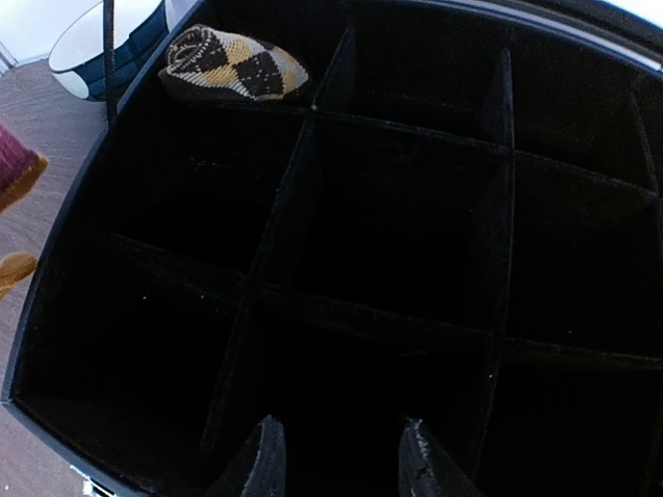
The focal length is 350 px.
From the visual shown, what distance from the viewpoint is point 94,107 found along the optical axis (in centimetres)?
24.9

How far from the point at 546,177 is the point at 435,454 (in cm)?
12.3

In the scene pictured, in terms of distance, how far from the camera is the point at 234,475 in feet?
0.207

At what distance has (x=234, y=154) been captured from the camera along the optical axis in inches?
7.20

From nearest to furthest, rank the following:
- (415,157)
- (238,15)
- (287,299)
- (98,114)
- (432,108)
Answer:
(287,299) → (415,157) → (238,15) → (432,108) → (98,114)

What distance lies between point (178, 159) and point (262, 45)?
78 mm

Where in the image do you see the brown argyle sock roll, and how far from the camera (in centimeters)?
[236, 63], 14.1 centimeters

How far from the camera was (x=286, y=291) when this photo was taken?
0.119m

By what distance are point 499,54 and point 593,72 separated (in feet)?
0.193

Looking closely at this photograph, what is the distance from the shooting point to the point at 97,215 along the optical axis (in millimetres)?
133

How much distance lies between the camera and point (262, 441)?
0.254 feet

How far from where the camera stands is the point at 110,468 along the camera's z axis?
0.083 metres

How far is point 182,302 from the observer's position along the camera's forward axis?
6.84 inches

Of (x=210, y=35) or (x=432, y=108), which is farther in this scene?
(x=432, y=108)

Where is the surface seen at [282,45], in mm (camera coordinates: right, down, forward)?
(-30, -121, 186)

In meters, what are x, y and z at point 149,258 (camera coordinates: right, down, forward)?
(-0.076, 0.004, 0.134)

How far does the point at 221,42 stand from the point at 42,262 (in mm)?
119
